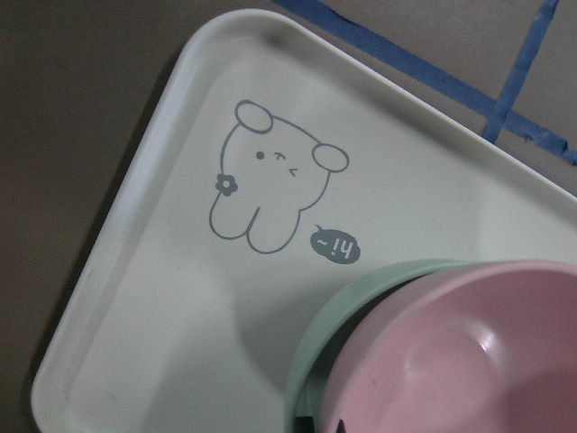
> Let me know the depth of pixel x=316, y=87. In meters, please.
0.19
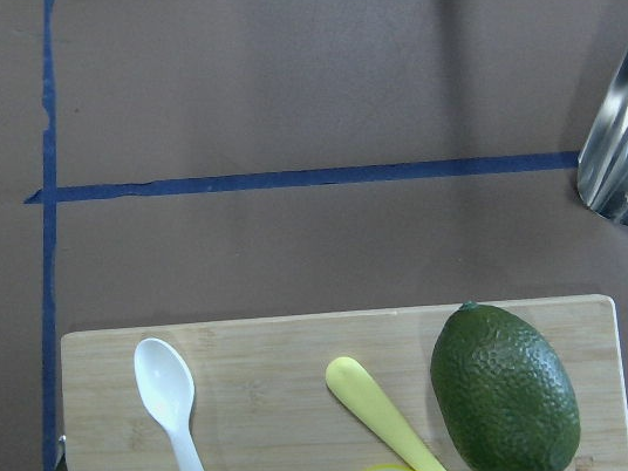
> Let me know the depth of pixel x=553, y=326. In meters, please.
0.31
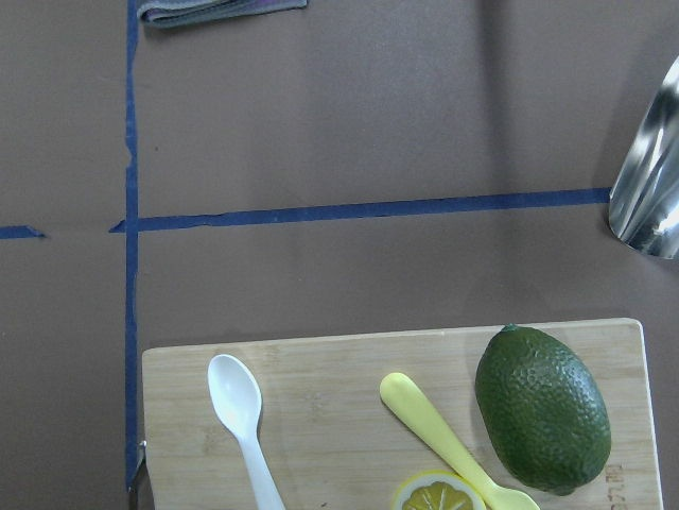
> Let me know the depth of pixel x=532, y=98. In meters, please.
0.33
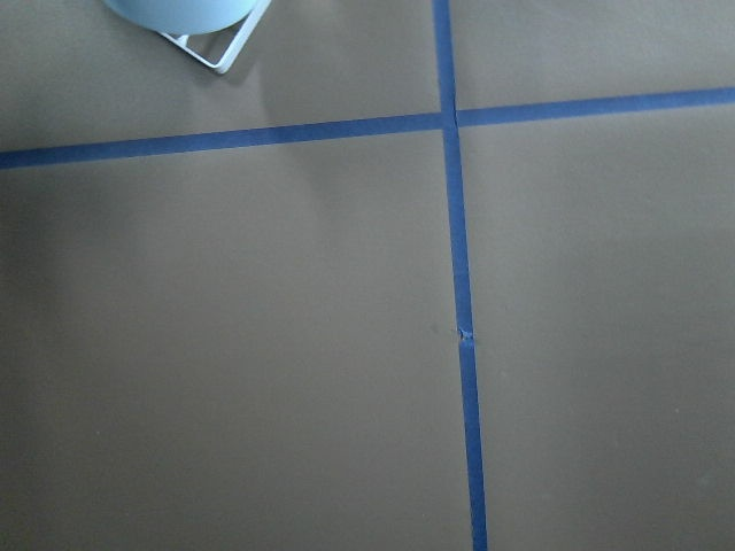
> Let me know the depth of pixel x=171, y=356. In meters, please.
0.34
